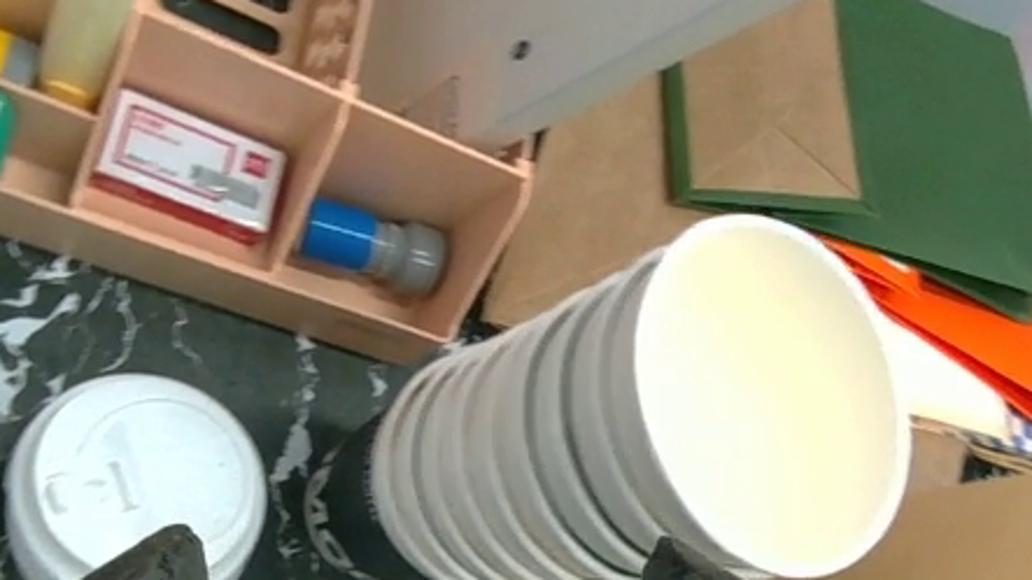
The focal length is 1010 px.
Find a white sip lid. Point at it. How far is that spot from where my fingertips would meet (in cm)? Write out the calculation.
Where the fingertips would meet: at (420, 551), depth ≈ 14.9 cm
White sip lid: at (136, 462), depth ≈ 35.5 cm
Forward = object depth - fingertip depth = 35.5 - 14.9 = 20.6 cm
Right of the fingertips ≈ -10.3 cm
Down from the fingertips ≈ -0.7 cm
Distance = √(forward² + right² + down²) = √(20.6² + (-10.3)² + (-0.7)²) = 23.0 cm
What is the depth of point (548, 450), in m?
0.26
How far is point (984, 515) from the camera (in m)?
0.42
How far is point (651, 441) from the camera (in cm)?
22.1
